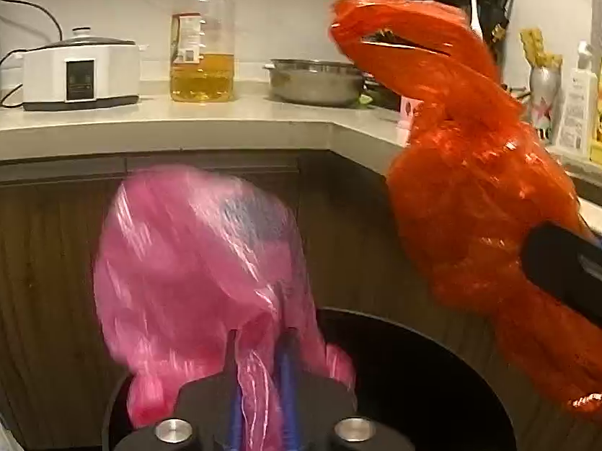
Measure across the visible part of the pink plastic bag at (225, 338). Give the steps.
Physical size ~ 5.9 cm
Edges: (130, 377), (314, 302)
Size in the image = sqrt((314 - 130)**2 + (377 - 302)**2) = 199 px
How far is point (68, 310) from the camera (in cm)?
73.7
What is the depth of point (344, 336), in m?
0.323
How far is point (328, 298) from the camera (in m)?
0.837
